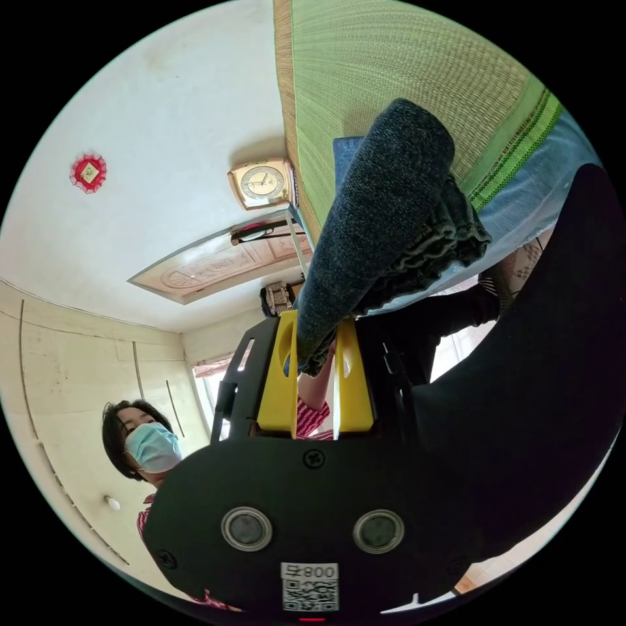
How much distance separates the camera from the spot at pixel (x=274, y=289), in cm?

Approx. 282.1 cm

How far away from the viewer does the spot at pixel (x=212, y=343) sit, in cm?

Approx. 367.4 cm

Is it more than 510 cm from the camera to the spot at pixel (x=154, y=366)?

No

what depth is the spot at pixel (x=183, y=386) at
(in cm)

Approx. 344.2 cm

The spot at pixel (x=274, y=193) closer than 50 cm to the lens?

No

